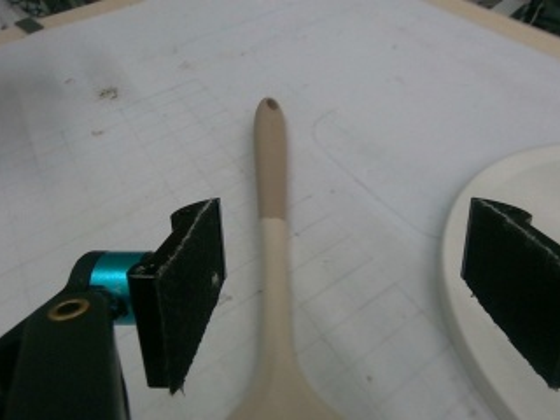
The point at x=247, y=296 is 0 millimeters above the work surface.
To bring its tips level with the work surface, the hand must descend 92 millimeters.
